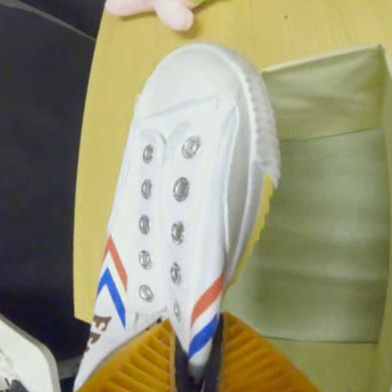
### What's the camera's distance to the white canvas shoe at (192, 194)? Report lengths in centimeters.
12.4cm

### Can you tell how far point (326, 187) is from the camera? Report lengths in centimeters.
32.9cm

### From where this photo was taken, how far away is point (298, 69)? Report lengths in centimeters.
20.8cm

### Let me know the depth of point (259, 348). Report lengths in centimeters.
10.8cm

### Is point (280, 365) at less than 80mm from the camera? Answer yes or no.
no

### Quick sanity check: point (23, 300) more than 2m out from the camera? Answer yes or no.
no

